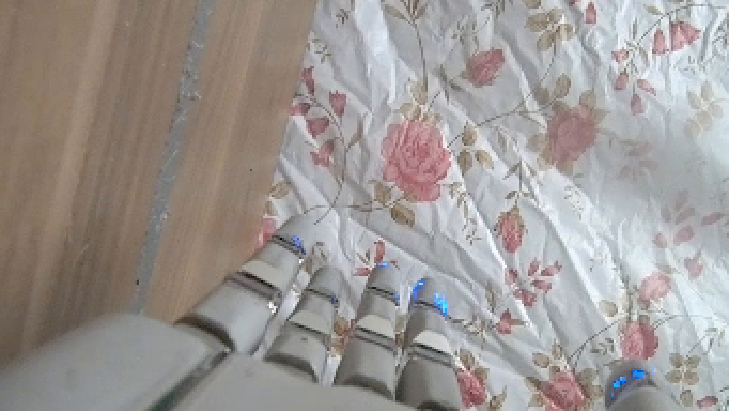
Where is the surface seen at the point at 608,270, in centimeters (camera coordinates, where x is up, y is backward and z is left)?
(-6.9, -52.2, -28.1)

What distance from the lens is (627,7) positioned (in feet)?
1.684

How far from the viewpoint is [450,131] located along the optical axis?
53.3 cm

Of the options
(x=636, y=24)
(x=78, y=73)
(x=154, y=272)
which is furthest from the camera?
(x=636, y=24)

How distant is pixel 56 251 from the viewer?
191mm

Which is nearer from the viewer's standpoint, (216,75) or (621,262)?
(216,75)

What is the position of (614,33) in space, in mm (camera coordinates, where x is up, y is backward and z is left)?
(167, -514, -268)

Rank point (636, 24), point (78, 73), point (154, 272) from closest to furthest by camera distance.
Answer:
1. point (78, 73)
2. point (154, 272)
3. point (636, 24)

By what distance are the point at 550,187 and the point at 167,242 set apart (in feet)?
1.324

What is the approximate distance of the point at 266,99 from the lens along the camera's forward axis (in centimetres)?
42.7

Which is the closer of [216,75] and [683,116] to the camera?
[216,75]

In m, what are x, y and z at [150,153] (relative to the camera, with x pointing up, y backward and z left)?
(0.021, -0.247, 0.102)

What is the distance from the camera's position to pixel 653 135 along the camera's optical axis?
1.689 ft

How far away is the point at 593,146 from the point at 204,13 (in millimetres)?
421

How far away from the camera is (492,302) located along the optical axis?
20.55 inches

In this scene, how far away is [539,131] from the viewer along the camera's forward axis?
52.9cm

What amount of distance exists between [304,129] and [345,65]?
7.5 centimetres

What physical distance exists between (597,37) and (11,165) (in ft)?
1.719

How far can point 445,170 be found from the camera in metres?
0.529

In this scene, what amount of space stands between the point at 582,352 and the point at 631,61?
0.300 m

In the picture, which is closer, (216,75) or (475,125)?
(216,75)

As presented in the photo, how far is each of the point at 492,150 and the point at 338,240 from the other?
0.194 m

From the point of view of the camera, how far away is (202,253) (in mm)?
354
